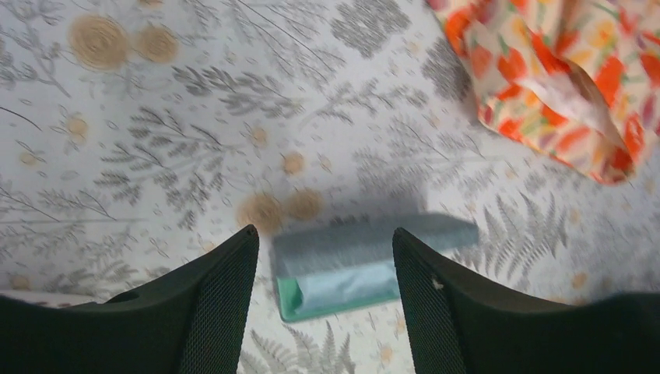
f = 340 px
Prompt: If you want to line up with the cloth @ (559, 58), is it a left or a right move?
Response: right

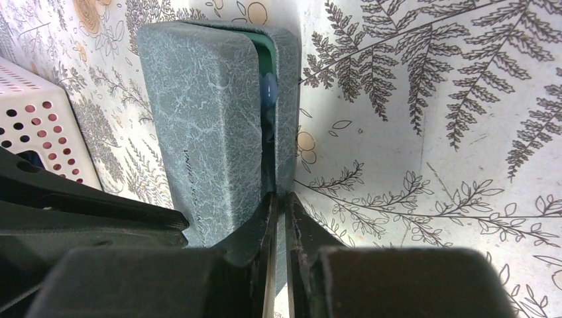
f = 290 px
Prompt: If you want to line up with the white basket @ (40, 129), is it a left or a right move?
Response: left

